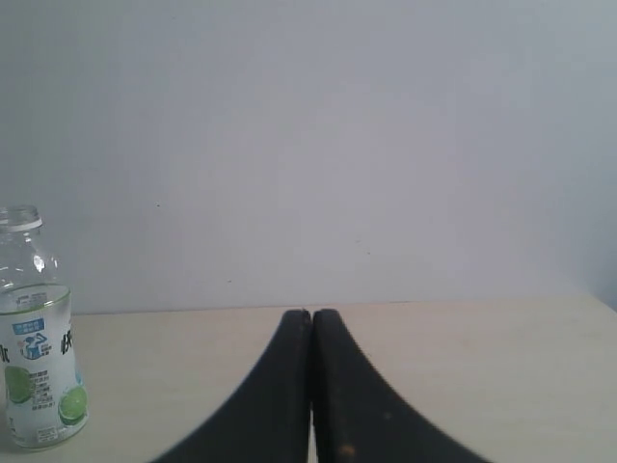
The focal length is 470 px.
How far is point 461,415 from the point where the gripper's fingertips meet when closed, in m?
0.423

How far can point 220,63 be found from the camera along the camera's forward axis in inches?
24.02

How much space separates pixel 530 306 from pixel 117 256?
0.611 metres

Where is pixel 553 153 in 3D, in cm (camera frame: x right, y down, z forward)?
(33.3, -8.0, 64.8)

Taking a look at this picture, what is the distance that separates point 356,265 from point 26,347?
42.7 cm

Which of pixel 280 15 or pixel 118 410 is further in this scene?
pixel 280 15

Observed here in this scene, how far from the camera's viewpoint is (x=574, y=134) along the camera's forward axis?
2.095ft

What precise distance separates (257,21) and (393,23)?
0.169 metres

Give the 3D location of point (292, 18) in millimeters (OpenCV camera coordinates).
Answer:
(-18, -241, 592)

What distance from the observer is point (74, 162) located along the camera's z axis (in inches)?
25.78

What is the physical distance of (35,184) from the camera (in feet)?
2.182

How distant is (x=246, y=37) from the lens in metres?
0.600

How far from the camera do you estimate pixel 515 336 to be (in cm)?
62.3

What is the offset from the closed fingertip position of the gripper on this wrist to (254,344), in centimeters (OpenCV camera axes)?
(-7.0, 13.8, 50.1)

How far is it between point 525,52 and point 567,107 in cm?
9.4

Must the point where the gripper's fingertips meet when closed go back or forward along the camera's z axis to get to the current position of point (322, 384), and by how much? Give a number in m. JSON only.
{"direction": "back", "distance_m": 0.030}

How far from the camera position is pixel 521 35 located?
599 mm

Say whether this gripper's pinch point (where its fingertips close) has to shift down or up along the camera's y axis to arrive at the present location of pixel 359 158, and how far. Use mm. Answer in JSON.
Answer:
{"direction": "up", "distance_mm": 108}

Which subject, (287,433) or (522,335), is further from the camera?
(522,335)

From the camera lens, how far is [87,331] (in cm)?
67.5

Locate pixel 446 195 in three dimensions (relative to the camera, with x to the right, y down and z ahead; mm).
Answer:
(196, -25, 667)

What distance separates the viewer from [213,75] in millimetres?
615

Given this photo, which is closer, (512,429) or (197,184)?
(512,429)

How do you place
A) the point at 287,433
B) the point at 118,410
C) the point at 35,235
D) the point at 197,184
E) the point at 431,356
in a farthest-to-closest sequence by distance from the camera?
the point at 197,184, the point at 431,356, the point at 118,410, the point at 35,235, the point at 287,433

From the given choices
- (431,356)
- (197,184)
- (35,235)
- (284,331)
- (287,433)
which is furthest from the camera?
(197,184)

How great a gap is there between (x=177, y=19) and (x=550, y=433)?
23.98 inches

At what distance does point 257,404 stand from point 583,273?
75.6cm
